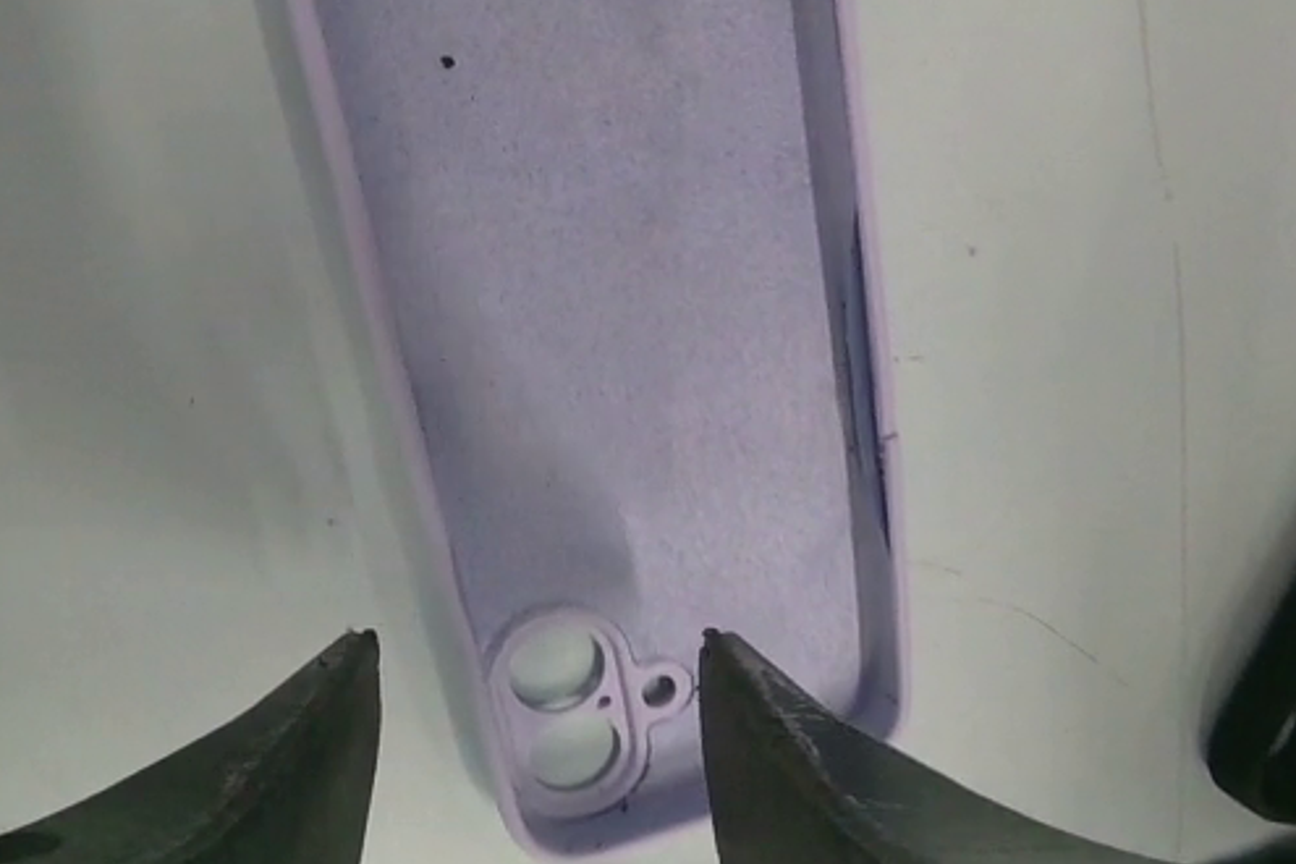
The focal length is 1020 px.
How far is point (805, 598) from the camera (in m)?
0.18
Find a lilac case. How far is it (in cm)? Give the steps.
Location: (595, 294)
Opposite edges: (396, 385), (865, 333)
Span in the image = sqrt((865 - 396)^2 + (385 - 333)^2) = 472 px
Physical span: about 7.6 cm
Depth = focal length * physical span / span in the image = 1020 * 7.6 / 472 = 16.4 cm
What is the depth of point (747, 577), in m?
0.17
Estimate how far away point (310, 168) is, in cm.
14.1
